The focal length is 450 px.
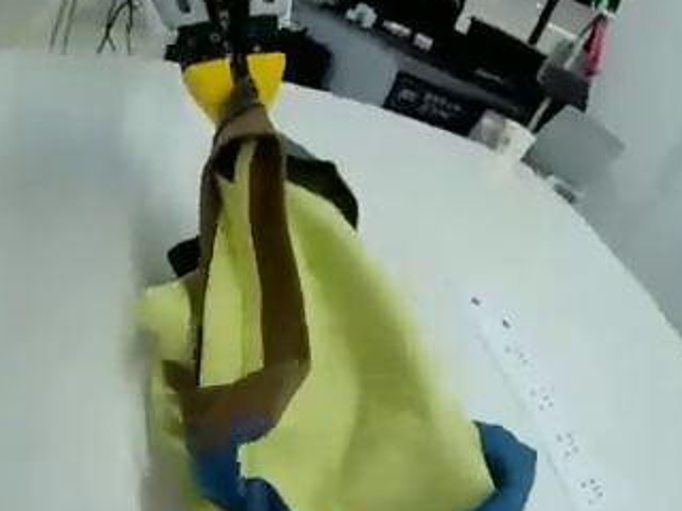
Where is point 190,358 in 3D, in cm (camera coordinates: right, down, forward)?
(-6.4, 4.4, 18.2)

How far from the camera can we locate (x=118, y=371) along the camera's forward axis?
0.190 meters

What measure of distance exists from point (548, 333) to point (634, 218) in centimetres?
216.5

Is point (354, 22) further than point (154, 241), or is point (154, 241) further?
point (354, 22)

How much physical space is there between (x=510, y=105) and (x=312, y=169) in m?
2.494

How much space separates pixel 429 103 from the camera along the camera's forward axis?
2237 mm

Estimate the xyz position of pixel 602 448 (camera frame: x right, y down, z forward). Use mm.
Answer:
(226, 147, 306)

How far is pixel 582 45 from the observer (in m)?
2.087

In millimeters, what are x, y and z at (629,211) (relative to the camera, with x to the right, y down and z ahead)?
(1554, -279, 2052)

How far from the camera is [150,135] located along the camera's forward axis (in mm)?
385

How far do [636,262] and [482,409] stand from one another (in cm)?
239.1

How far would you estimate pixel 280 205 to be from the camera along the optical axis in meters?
0.181

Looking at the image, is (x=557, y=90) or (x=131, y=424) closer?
(x=131, y=424)

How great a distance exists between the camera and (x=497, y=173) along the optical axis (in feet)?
2.591

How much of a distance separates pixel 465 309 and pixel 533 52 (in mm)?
3081

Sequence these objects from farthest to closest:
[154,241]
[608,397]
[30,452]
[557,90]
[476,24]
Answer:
[476,24] > [557,90] > [608,397] > [154,241] > [30,452]

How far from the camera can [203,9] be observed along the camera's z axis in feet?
0.673

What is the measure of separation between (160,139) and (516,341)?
36.3cm

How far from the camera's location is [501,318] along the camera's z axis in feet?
1.256

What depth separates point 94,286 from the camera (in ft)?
0.732

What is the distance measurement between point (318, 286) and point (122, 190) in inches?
7.31

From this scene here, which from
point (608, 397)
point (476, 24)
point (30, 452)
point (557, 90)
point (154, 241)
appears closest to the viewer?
point (30, 452)

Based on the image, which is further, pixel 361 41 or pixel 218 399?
pixel 361 41
